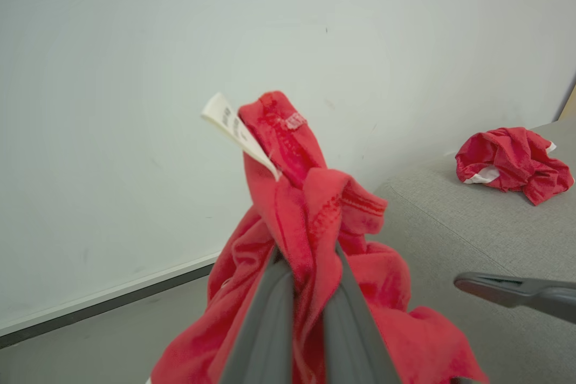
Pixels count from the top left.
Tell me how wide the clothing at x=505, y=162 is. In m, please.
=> Approximately 0.109 m.
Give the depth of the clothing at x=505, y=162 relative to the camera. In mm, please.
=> 454 mm from the camera.
